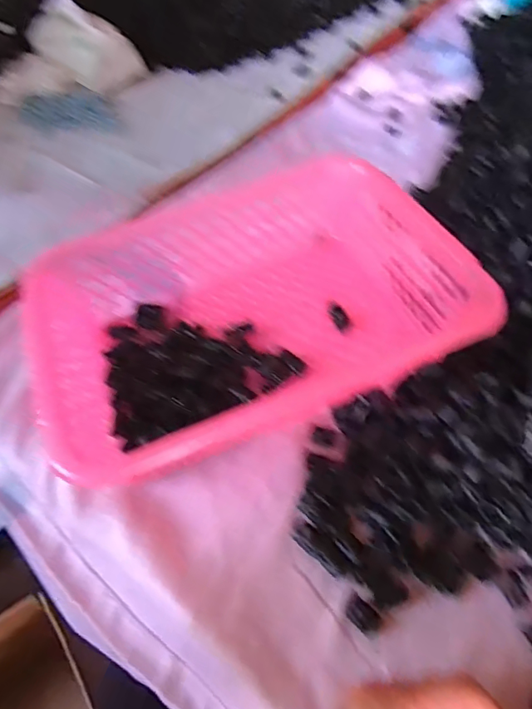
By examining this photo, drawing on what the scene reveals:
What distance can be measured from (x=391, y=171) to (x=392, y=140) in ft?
0.228

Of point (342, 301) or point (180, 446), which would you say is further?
point (342, 301)

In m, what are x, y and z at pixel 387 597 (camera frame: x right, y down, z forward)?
(0.070, 0.139, 0.290)

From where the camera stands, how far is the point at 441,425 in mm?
327

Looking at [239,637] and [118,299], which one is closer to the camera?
[239,637]

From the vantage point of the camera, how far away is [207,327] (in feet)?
1.370

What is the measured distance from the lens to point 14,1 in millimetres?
992

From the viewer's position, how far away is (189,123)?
65.0 centimetres

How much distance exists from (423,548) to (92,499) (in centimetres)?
21.5

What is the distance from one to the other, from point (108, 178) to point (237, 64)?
319mm

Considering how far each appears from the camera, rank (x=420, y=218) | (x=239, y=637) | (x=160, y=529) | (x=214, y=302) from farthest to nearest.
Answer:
(x=214, y=302), (x=420, y=218), (x=160, y=529), (x=239, y=637)

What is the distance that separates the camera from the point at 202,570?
0.303m

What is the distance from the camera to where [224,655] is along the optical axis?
281 millimetres

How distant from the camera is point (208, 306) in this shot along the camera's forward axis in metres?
0.434

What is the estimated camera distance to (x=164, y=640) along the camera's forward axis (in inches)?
11.46

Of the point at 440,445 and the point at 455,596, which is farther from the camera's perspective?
the point at 440,445

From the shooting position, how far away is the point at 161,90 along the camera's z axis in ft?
2.284

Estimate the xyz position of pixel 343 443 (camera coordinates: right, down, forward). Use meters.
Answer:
(0.054, 0.062, 0.350)

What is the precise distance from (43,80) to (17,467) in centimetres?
63.1

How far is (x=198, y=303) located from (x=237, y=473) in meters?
0.165

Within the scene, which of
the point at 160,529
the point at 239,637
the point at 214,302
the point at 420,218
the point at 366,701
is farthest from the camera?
the point at 214,302

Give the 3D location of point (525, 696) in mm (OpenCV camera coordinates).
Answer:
(131, 173, 259)

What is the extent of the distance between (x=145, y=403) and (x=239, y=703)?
0.195 metres
